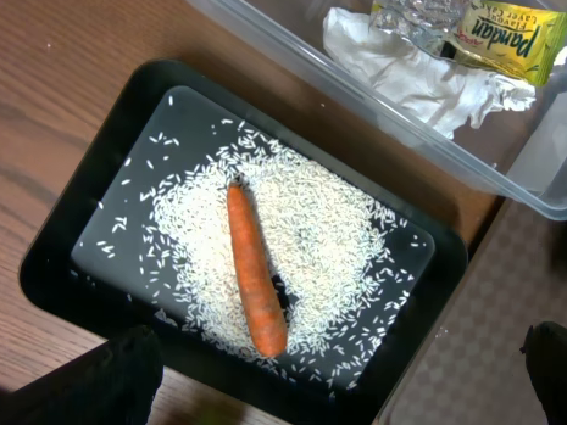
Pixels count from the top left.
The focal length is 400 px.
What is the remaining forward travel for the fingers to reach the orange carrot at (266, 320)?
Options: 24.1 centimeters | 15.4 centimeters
15.4 centimeters
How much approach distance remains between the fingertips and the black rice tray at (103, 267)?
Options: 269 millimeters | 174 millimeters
174 millimeters
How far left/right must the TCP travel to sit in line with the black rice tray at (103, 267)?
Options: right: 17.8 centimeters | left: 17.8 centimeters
left: 17.8 centimeters
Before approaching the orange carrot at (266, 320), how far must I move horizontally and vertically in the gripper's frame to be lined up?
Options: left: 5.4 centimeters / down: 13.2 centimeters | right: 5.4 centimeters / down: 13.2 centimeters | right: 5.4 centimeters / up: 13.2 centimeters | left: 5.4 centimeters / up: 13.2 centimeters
left: 5.4 centimeters / down: 13.2 centimeters
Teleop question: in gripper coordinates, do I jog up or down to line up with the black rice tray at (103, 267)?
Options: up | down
down
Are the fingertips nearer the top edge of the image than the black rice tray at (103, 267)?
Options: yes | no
no
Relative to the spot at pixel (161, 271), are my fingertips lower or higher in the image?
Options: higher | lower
lower
